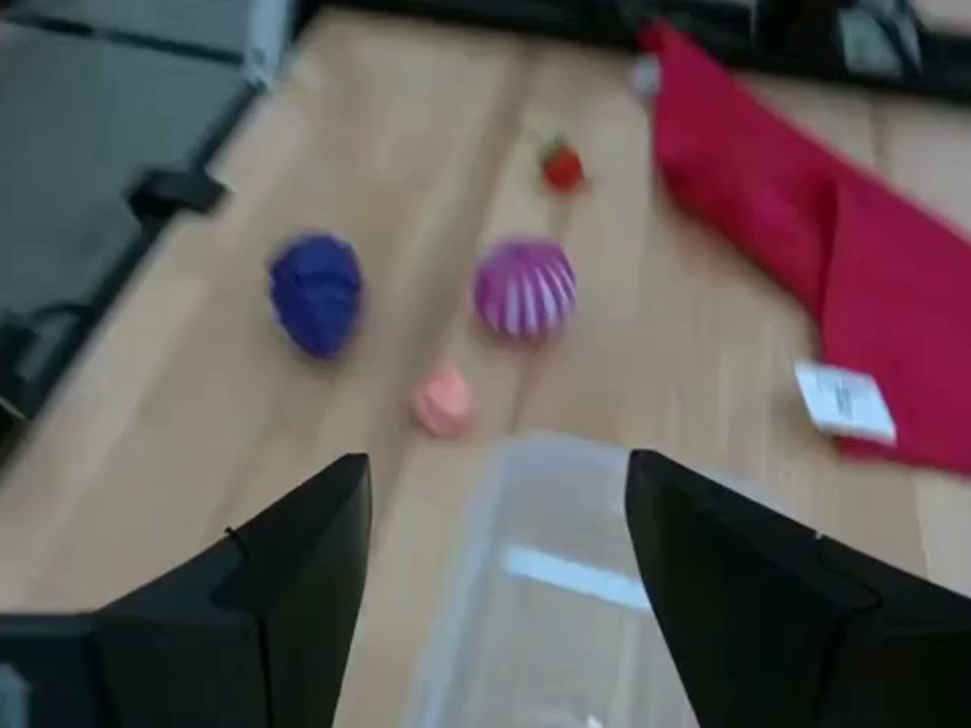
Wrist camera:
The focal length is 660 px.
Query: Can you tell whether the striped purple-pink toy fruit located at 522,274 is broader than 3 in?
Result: no
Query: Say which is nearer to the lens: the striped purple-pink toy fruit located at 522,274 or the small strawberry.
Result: striped purple-pink toy fruit
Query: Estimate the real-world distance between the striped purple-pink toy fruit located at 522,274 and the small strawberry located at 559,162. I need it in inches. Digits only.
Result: 4.8
